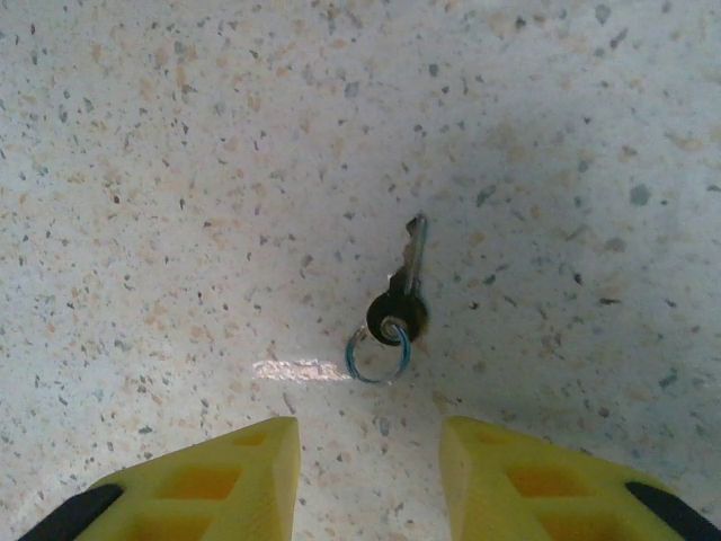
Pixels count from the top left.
Q: Does the spot at (286, 40) fall at a range of less than 50 mm from the camera? Yes or no?
A: No.
Q: Between the spot at (234, 317) and the key located at (401, 295), what's the distance in mm? Digits only.
A: 47
Q: I want the one farther from the camera, the spot at (347, 107) or the spot at (234, 317).
A: spot at (234, 317)
Q: Distance of the key located at (401, 295) from the lens in mm? Digits only.
A: 102
Q: Is the distance from the camera to the spot at (595, 480) smaller than the distance from the camera to the spot at (563, 442)? Yes or no?
A: Yes.
Q: Please determine how far apart the spot at (474, 349) and the spot at (595, 480) are. Measure in mm. Digits only.
A: 40
Q: In this picture, how far from the camera is the spot at (474, 349) in mm? Digits only.
A: 100
